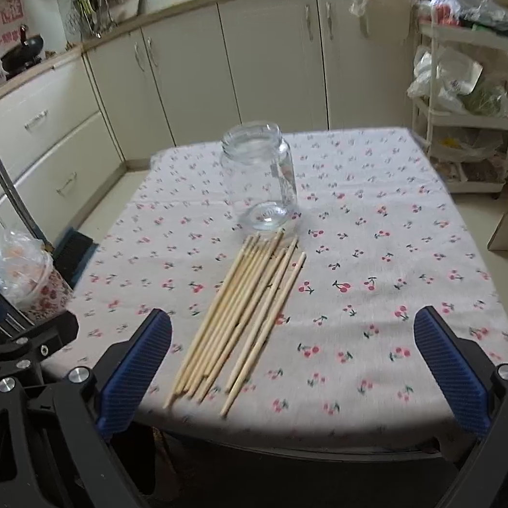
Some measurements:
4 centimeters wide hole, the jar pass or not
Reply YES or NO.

NO.

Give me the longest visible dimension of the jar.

Roughly 13.4 centimeters.

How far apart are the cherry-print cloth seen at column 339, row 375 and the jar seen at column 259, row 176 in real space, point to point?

Roughly 21.5 centimeters.

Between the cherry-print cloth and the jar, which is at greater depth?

The jar.

